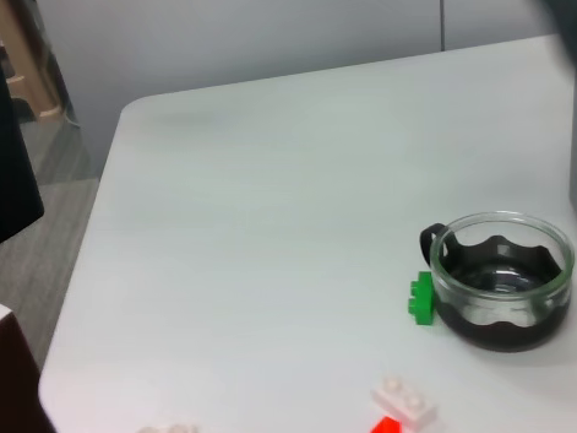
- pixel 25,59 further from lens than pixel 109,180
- yes
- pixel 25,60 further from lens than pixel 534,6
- yes
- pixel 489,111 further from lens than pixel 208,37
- no
